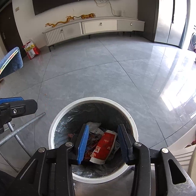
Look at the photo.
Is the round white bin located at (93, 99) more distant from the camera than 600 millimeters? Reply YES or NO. NO
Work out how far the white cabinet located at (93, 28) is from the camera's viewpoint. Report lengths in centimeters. 121.5 centimeters
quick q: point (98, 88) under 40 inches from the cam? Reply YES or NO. YES
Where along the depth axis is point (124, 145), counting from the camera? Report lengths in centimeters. 8.3 centimeters
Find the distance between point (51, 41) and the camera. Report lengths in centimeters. 120.2 centimeters
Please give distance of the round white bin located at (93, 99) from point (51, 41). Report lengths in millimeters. 1518 millimeters
